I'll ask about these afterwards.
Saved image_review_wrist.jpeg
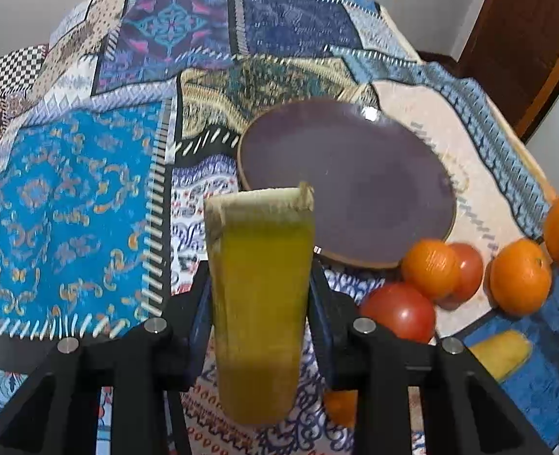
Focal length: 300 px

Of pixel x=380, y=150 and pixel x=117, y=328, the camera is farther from pixel x=380, y=150.
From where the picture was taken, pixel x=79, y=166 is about 0.217 meters away.
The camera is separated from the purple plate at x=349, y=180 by 0.247 meters.
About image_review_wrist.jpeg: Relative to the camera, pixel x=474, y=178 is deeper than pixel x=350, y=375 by 0.202 meters.
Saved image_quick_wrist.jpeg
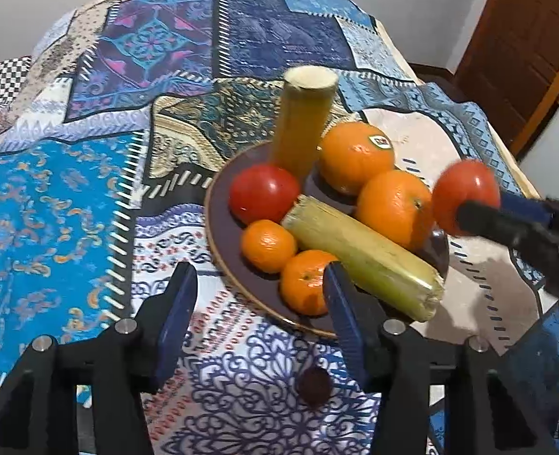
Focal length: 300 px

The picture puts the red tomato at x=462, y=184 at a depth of 0.141 meters.
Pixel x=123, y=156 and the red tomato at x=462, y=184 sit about 0.271 meters from each other.
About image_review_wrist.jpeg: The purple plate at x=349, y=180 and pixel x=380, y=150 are 0.058 meters apart.
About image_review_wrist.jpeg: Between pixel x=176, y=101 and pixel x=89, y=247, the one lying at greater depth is pixel x=176, y=101.
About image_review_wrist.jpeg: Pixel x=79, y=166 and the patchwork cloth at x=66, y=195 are 0.037 meters apart.
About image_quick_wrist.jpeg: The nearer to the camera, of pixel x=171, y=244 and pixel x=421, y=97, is pixel x=171, y=244.
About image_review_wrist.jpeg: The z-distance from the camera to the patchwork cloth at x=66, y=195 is 0.195 meters.
